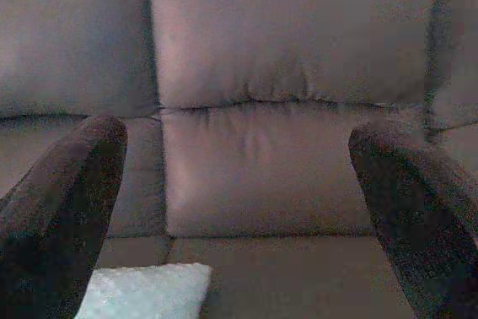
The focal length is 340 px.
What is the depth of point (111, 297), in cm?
45.9
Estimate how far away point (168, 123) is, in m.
0.732
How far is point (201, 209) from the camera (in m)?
0.695
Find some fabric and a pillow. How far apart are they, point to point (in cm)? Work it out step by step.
Fabric: pixel (255, 23), depth ~ 63.2 cm
Pillow: pixel (166, 291), depth ~ 47.8 cm
Gap across the image ~ 44.2 cm
Depth gap = 63.2 - 47.8 = 15.4 cm
Total distance = sqrt(gap across the image**2 + depth gap**2) = sqrt(44.2**2 + 15.4**2) = 46.8 cm
